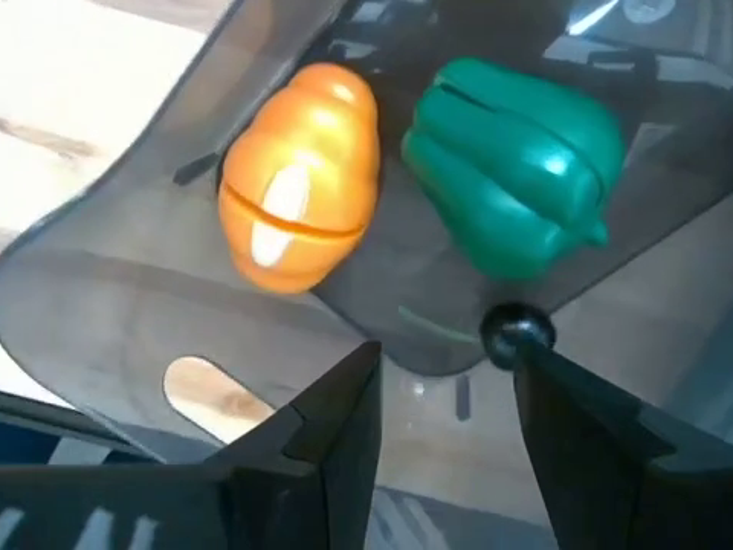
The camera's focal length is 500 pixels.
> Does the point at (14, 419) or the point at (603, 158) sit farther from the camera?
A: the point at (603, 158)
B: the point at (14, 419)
B
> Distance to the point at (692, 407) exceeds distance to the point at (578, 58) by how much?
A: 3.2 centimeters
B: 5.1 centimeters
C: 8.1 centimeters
B
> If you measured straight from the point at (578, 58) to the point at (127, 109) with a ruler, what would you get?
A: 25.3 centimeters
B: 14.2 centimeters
B
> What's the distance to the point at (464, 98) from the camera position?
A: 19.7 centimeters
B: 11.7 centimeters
B
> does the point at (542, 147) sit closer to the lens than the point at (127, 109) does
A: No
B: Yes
B
